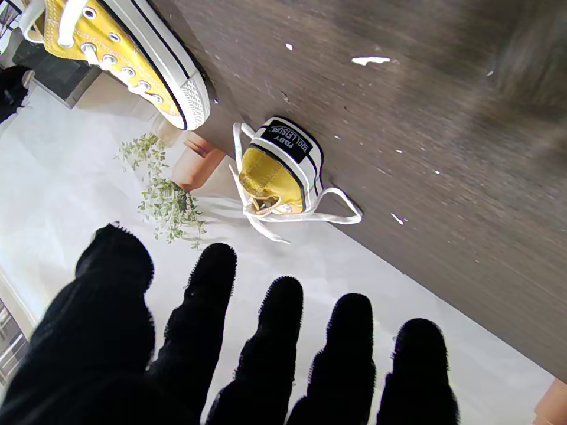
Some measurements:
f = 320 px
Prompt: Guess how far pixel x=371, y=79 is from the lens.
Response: 17.2 centimetres

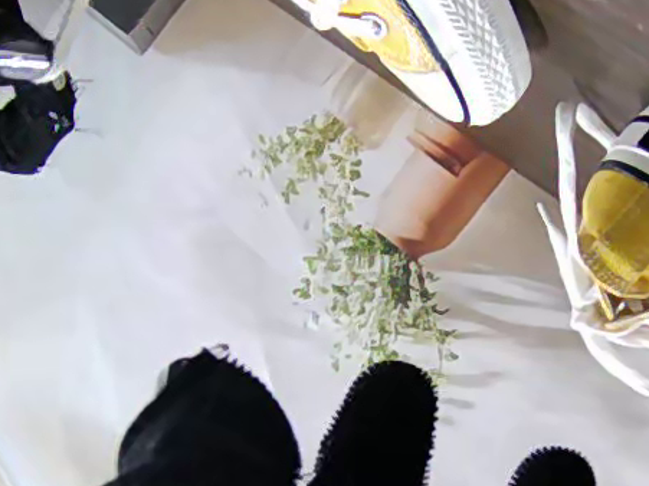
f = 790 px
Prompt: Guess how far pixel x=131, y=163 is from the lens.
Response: 80.3 centimetres

